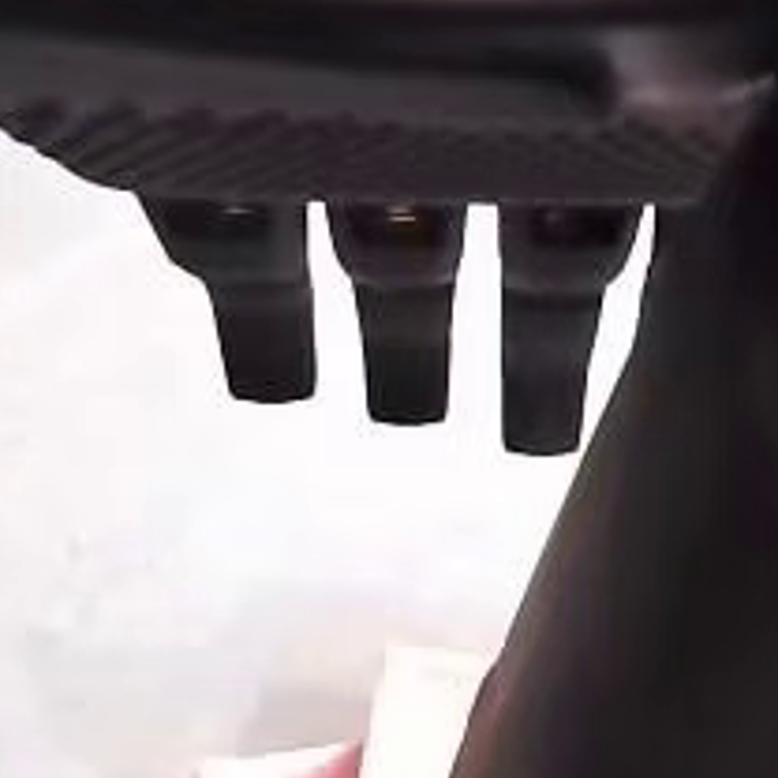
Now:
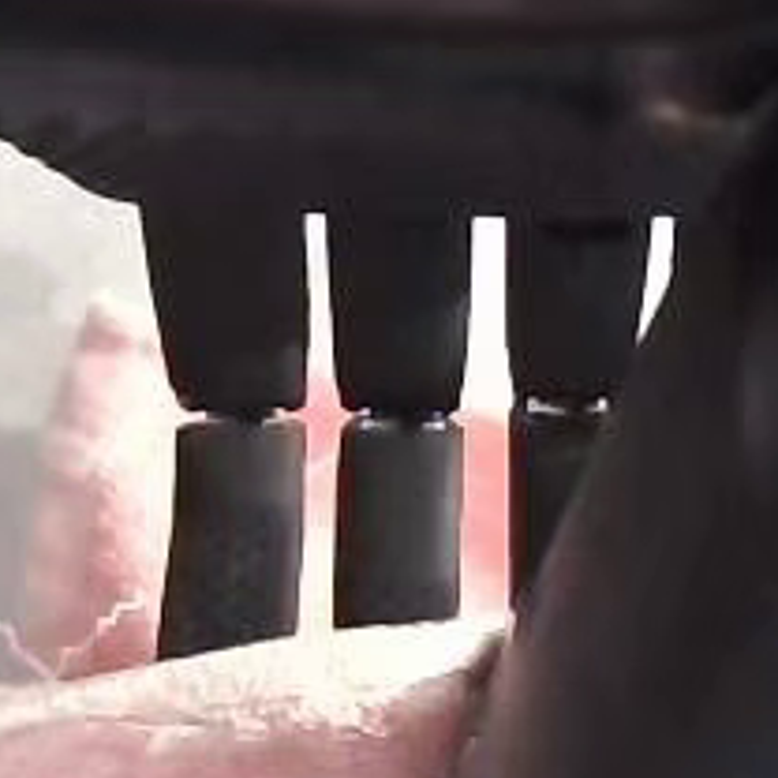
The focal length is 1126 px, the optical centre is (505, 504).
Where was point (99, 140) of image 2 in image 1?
on the gripper
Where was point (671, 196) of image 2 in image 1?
on the gripper
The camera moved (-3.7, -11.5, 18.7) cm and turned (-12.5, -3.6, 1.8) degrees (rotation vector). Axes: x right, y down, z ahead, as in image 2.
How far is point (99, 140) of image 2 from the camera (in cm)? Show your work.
Match in image 1: it moves with the camera, so can't triangulate
Estimated depth ~ 5.2 cm
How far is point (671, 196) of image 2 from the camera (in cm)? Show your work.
Match in image 1: it moves with the camera, so can't triangulate
Estimated depth ~ 7.6 cm
